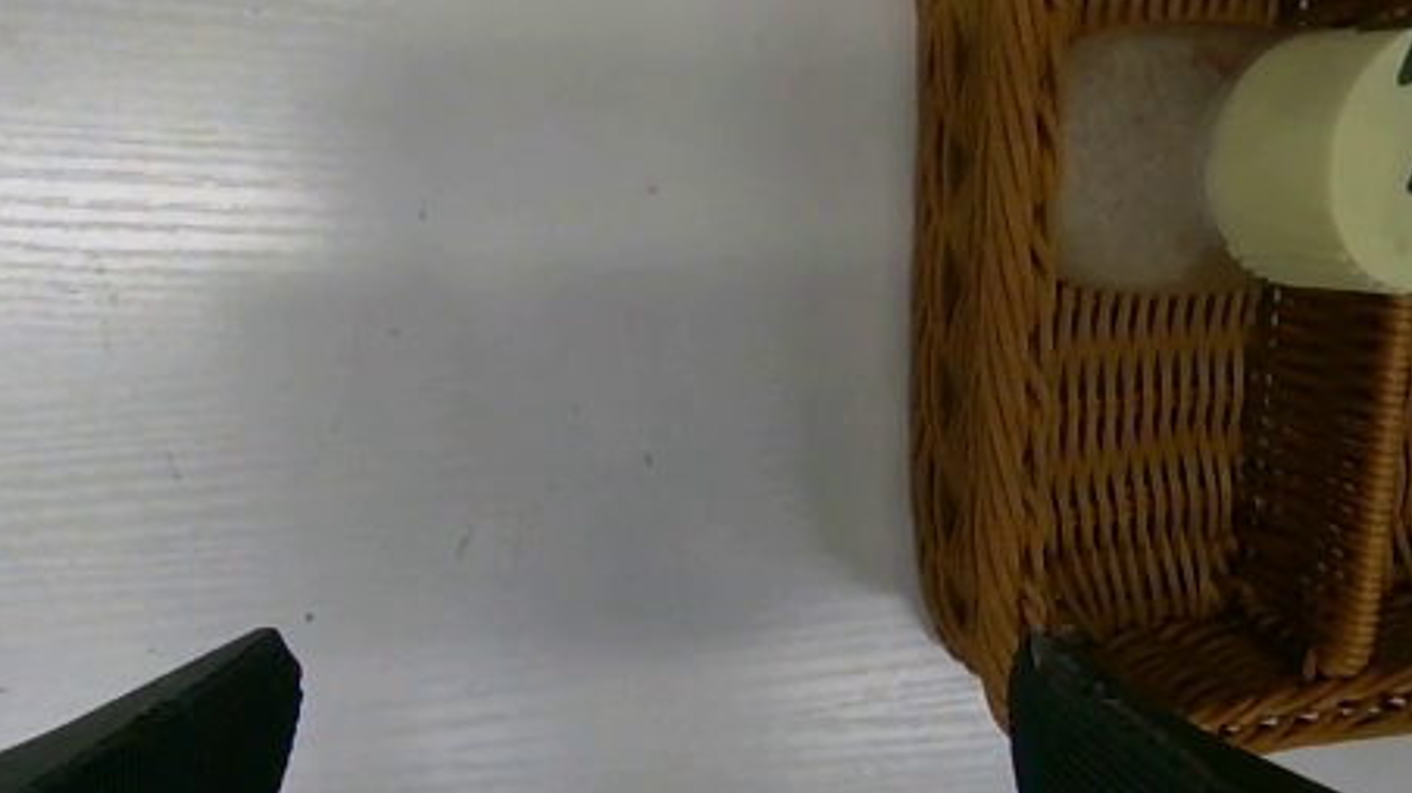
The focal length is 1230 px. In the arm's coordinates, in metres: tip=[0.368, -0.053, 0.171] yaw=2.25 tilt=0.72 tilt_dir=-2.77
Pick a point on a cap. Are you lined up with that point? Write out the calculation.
Cap: at (1376, 163)
Spot straight below the gripper: (503, 449)
Offset right in the image ≈ 0.136 m
Offset up in the image ≈ 0.063 m
Image right, in the arm's axes = (cos(yaw), sin(yaw)) = (cos(2.25), sin(2.25)) = (-0.628, 0.778)
Image up, in the arm's axes = (-sin(yaw), cos(yaw)) = (-0.778, -0.628)
Move = offset right * image right + offset up * image up = 0.136 * (-0.628, 0.778) + 0.063 * (-0.778, -0.628) = (-0.134, 0.066) m
Target = tip + move = (0.368, -0.053) + (-0.134, 0.066) = (0.234, 0.013) m
Length of the move = sqrt((-0.134)^2 + 0.066^2) = 0.149 m
Lined up (within 0.02 m)? 0.149 >= 0.02, so no
